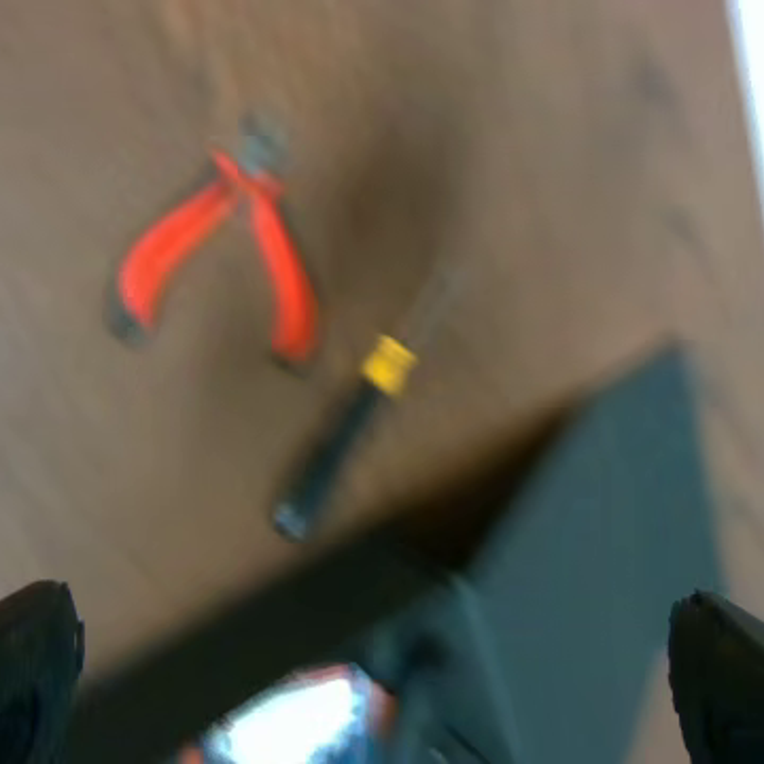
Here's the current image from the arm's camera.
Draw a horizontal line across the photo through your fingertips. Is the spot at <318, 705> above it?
No
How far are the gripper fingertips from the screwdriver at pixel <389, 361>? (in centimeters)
About 23.6 centimeters
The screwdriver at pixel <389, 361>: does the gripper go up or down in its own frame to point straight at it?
Down
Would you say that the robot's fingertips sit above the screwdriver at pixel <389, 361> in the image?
No
